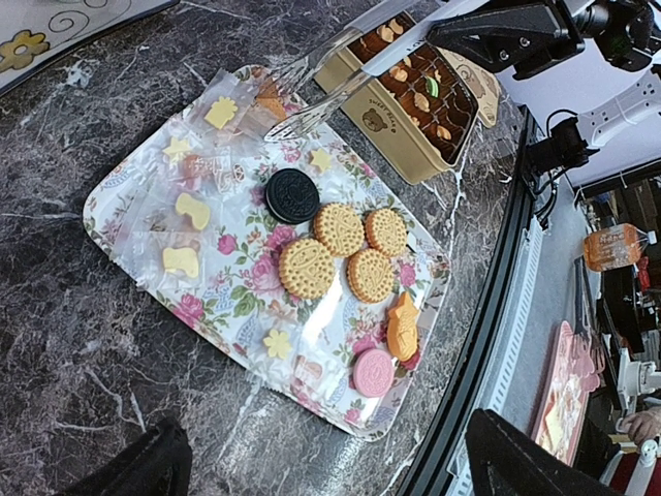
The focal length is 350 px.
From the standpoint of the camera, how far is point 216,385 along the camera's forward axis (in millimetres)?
228

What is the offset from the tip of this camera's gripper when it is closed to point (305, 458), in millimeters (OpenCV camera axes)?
(-15, 112, 156)

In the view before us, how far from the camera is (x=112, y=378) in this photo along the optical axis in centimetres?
19.0

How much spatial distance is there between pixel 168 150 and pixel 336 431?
0.257 metres

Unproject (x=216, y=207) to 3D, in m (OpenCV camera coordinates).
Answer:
(-0.077, -0.031, 0.250)

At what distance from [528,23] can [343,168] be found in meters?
0.210

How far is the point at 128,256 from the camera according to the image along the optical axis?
0.200m

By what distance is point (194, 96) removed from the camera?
265 millimetres

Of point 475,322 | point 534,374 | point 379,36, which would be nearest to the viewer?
point 379,36

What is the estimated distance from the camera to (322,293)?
0.274 metres

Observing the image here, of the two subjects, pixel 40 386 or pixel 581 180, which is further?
pixel 581 180

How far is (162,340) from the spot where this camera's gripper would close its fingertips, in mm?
164

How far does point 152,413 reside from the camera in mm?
198

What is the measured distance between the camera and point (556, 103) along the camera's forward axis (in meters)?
0.687

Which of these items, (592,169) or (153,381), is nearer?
(153,381)

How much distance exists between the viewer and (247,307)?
250mm

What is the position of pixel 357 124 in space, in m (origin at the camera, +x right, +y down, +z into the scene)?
(0.038, -0.132, 0.358)

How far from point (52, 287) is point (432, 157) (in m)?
0.344

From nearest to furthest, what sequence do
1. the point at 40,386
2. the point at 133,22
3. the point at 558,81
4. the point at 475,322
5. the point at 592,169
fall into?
the point at 40,386 → the point at 133,22 → the point at 475,322 → the point at 558,81 → the point at 592,169

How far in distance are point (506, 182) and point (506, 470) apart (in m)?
0.568

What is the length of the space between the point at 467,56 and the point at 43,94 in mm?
300

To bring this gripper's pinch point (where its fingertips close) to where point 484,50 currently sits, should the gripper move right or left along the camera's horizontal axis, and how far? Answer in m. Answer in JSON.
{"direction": "right", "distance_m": 0.099}

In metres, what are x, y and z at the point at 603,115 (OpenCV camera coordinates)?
(0.475, -0.226, 0.435)

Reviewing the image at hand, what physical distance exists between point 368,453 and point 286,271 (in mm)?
181

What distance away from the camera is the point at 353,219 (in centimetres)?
31.0

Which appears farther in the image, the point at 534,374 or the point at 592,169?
the point at 592,169

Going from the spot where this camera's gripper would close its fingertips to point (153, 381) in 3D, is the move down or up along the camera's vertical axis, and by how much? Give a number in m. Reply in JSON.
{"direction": "down", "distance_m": 0.033}
